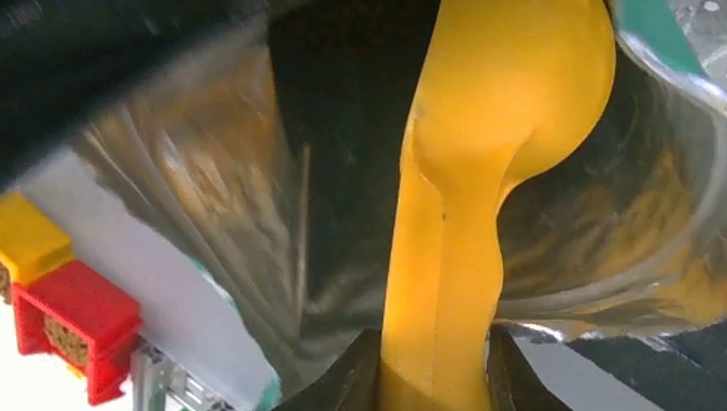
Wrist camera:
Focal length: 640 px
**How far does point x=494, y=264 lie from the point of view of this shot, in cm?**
12.5

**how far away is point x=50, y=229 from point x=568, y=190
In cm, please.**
80.5

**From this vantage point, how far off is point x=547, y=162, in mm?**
135

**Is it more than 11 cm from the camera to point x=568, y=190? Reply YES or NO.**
YES

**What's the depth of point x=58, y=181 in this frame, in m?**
0.800

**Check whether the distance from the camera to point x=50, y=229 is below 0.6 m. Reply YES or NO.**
NO

